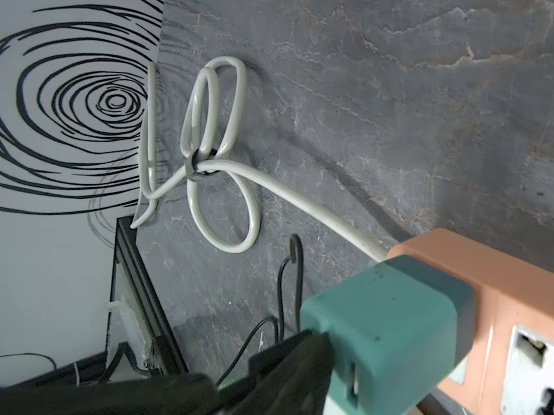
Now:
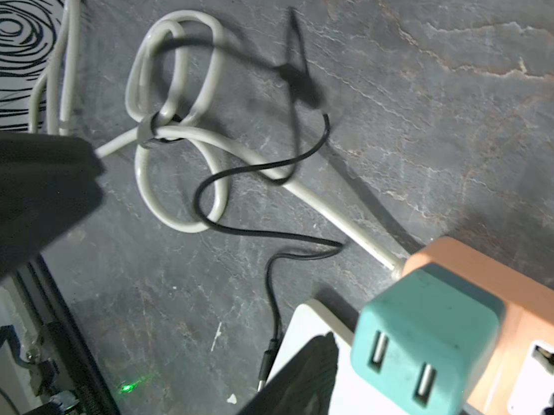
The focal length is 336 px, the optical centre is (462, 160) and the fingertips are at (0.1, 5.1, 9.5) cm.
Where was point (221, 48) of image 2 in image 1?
[242, 86]
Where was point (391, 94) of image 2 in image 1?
[363, 103]
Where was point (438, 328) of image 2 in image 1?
[367, 321]
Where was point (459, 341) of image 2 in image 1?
[382, 333]
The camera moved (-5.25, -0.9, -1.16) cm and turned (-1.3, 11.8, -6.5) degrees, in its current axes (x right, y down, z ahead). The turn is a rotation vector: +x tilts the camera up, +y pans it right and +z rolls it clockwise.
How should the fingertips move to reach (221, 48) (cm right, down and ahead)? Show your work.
Match in image 1: (242, 86)
Lens distortion: small
Corrected for the turn = (242, 86) rotated by (1.3, -11.8, 6.5) degrees = (137, 30)
Parallax in x = 137 − 221 = -84 px
Pixels from centre = 137 − 462 = -325 px
Depth = (focal length × move right − pixels from centre × move ahead) ÷ parallax = (336 × (-5.25) − (-325) × (-1.16)) ÷ (-84) = (-1764 − 377) ÷ (-84) = -2141 ÷ (-84) = 25.5 cm
Right of the camera ≈ -18.3 cm
Down from the camera ≈ -7.9 cm
Offset = (right, down, depth) − fingertips = (-18.3, -7.9, 25.5) − (0.1, 5.1, 9.5) = (-18.4, -13.0, 16.0) cm
Is that point where the fingertips would close? no
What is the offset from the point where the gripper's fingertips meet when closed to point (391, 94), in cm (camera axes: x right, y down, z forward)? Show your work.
Match in image 1: (363, 103)
Lens distortion: small
Corrected for the turn = (363, 103) rotated by (1.3, -11.8, 6.5) degrees = (290, 74)
Parallax in x = 290 − 391 = -101 px
Pixels from centre = 290 − 462 = -172 px
Depth = (focal length × move right − pixels from centre × move ahead) ÷ parallax = (336 × (-5.25) − (-172) × (-1.16)) ÷ (-101) = (-1764 − 199.52) ÷ (-101) = -1963.52 ÷ (-101) = 19.4 cm
Right of the camera ≈ -4.1 cm
Down from the camera ≈ -3.6 cm
Offset = (right, down, depth) − fingertips = (-4.1, -3.6, 19.4) − (0.1, 5.1, 9.5) = (-4.2, -8.7, 9.9) cm
Is that point where the fingertips would close? no
